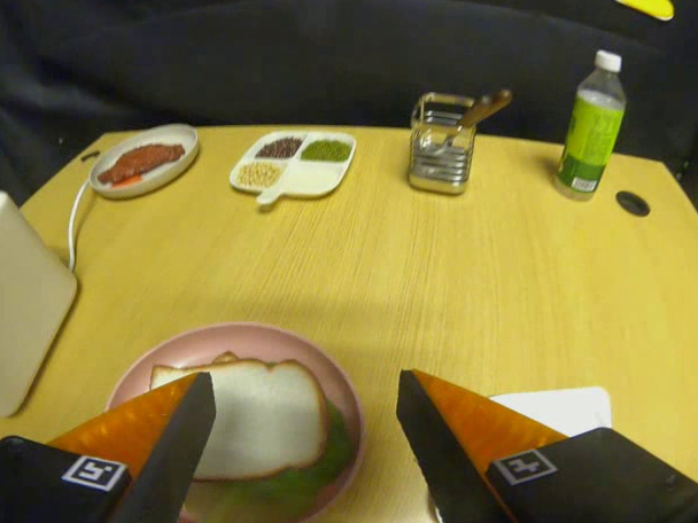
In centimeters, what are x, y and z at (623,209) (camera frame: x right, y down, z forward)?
(38.2, -7.2, 41.3)

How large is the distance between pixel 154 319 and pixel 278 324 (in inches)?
4.93

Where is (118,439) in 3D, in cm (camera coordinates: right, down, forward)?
(-6.6, 6.4, 8.5)

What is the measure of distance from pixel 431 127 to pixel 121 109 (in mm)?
702

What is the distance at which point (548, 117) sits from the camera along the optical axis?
566mm

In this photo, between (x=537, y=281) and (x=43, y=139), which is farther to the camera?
(x=43, y=139)

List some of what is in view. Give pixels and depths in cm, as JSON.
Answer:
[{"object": "white tray", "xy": [568, 407], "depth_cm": 23.7}, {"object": "green bottle", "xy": [591, 129], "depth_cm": 34.5}, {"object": "metal holder", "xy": [443, 142], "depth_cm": 40.3}, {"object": "divided dish", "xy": [295, 162], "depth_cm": 49.9}, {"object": "pink plate", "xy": [253, 341], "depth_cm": 29.0}, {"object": "small dish", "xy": [144, 161], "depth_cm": 53.9}]

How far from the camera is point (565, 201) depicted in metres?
0.43

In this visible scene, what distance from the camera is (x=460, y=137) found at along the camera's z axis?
0.38 metres

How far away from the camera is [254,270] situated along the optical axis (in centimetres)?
37.7

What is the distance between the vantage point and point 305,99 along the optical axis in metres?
0.62

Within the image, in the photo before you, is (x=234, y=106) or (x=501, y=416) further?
(x=234, y=106)

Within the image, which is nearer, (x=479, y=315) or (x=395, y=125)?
(x=479, y=315)

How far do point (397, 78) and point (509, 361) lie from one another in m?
0.53

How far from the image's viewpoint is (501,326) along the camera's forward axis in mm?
310

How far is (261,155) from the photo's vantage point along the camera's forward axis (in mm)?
526

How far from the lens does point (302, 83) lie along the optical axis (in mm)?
589

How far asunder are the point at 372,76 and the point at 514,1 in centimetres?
29.6
